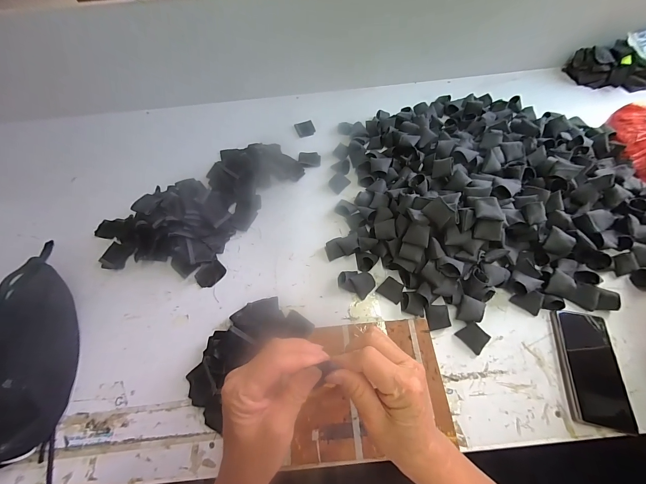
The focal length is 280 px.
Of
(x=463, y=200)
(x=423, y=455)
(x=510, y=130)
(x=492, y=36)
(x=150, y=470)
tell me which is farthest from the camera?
(x=492, y=36)

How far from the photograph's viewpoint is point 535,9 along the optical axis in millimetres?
649

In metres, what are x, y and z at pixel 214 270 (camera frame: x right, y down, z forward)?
(-0.208, 0.055, 0.530)

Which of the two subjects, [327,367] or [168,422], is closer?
[327,367]

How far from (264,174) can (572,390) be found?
0.66 meters

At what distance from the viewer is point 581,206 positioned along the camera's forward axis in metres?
0.53

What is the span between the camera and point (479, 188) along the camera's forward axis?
1.631 feet

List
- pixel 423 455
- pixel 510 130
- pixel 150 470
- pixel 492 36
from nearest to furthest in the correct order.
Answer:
pixel 423 455 < pixel 150 470 < pixel 510 130 < pixel 492 36

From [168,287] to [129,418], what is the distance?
209 mm

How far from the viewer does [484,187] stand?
0.50m

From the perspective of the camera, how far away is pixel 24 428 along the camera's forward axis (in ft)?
1.20

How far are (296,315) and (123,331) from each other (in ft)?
1.00

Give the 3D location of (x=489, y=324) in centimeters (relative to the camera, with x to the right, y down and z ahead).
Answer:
(27.7, 13.7, 46.1)

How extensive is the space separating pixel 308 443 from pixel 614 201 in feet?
2.24

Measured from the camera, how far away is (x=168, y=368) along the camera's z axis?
456 mm

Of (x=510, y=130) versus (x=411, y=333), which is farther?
(x=510, y=130)

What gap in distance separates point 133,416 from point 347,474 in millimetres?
387

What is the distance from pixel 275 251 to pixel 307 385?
358 millimetres

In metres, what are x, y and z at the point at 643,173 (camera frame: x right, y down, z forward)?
(0.663, -0.143, 0.573)

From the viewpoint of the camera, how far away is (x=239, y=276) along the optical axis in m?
0.53

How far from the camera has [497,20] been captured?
27.10 inches

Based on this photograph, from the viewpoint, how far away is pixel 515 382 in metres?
0.42

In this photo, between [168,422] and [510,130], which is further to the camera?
[510,130]
